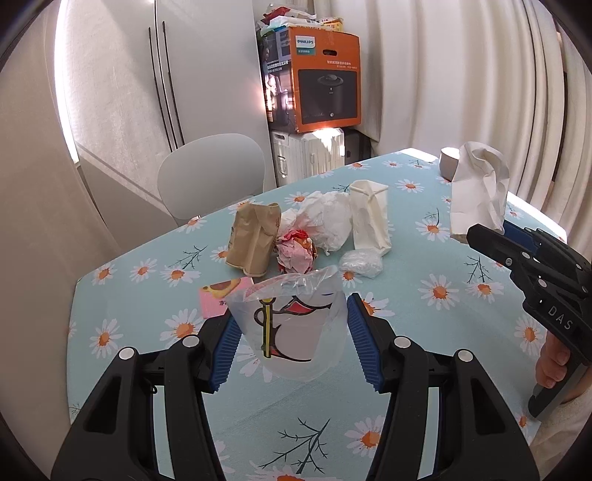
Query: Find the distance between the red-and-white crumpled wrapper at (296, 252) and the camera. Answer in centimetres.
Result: 24.9cm
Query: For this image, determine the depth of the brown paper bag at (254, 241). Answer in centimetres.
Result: 25.3cm
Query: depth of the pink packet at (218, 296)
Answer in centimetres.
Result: 22.6cm
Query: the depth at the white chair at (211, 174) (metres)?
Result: 0.735m
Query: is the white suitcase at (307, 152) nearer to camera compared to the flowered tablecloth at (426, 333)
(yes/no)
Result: no
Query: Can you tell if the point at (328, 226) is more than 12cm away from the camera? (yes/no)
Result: yes
